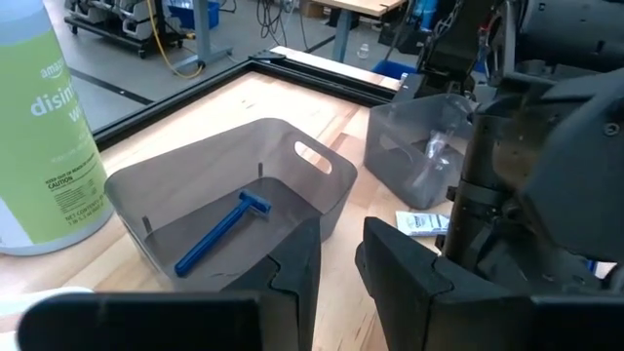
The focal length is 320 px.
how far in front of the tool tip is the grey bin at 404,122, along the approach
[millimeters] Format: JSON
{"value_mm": 381}
